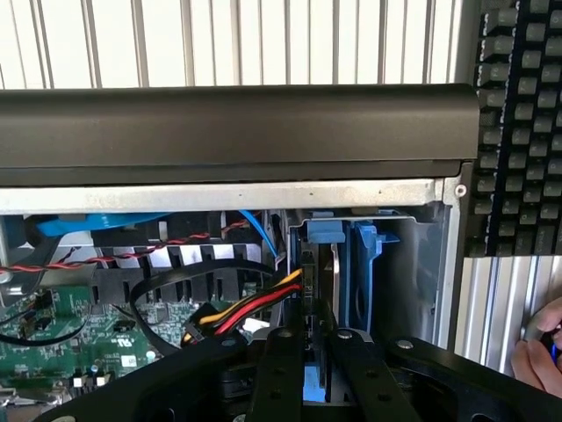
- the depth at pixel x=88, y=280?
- It's about 31.2 centimetres away.
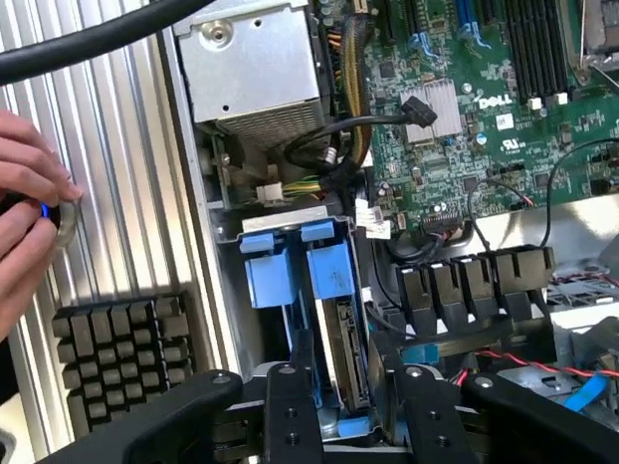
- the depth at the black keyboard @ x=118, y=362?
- It's about 35.0 centimetres away.
